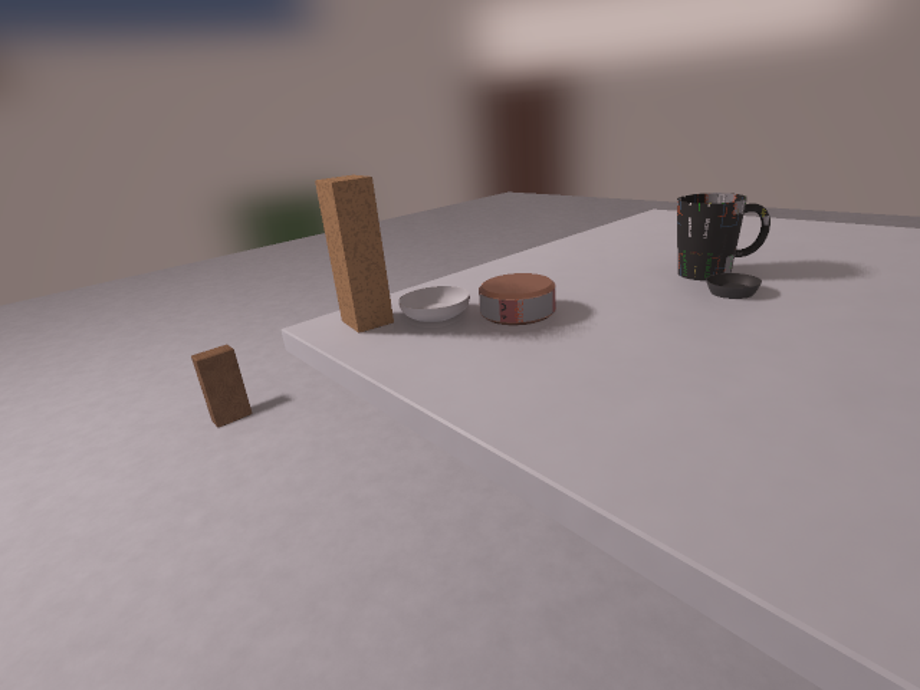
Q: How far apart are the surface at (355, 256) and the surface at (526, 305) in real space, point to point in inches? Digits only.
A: 7
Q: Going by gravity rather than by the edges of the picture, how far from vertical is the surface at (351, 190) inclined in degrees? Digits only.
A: 0
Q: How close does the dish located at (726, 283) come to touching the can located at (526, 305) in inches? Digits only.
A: 7
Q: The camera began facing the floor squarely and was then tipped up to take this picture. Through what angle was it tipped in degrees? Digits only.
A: 66
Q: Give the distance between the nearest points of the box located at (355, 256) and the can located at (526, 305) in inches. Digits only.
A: 4
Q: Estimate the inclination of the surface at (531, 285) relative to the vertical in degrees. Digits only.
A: 89
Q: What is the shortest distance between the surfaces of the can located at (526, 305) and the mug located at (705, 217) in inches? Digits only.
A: 7
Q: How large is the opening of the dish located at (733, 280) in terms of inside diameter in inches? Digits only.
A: 2
